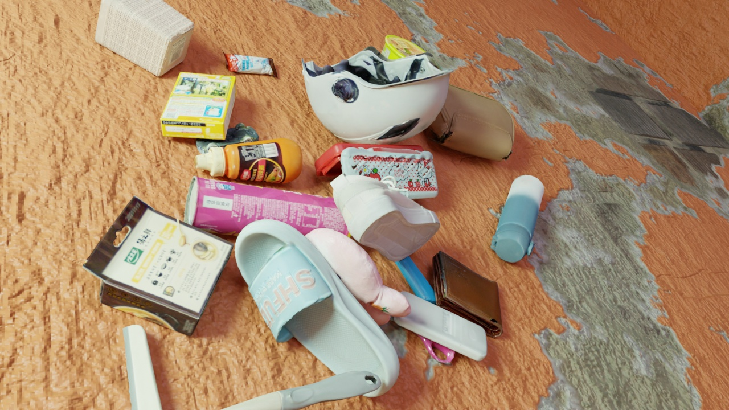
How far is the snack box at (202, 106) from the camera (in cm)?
77.7
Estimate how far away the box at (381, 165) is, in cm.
83.9
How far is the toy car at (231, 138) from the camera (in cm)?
76.9
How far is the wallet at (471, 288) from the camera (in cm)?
77.8
